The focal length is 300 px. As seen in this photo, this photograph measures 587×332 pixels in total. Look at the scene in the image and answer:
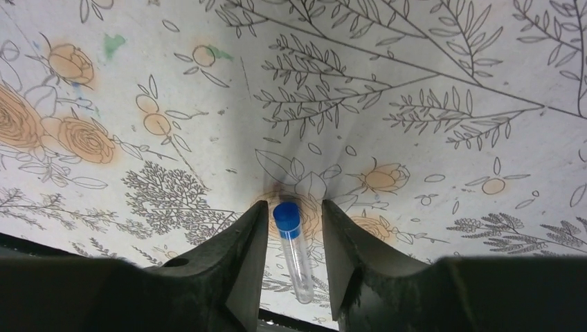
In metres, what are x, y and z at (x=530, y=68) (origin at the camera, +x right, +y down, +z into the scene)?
(0.078, -0.034, 0.099)

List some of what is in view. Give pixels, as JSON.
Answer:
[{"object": "clear blue-capped tube", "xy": [294, 243]}]

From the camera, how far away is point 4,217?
196 mm

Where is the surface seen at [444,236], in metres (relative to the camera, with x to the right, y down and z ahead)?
(0.076, 0.034, 0.153)

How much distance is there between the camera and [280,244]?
175mm

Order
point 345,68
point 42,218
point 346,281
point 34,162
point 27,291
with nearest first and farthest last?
point 27,291 < point 346,281 < point 345,68 < point 34,162 < point 42,218

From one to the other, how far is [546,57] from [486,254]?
0.340 ft

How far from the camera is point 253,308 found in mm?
100

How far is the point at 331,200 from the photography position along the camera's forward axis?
0.475 ft

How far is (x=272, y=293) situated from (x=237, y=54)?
165 mm

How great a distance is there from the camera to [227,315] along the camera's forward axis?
0.066 meters

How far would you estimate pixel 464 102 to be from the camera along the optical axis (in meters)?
0.109

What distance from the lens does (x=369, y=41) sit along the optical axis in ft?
0.328

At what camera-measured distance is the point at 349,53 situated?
0.339 feet

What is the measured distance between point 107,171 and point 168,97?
64 mm

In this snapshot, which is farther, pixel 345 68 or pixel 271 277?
pixel 271 277

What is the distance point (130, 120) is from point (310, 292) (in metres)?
0.151
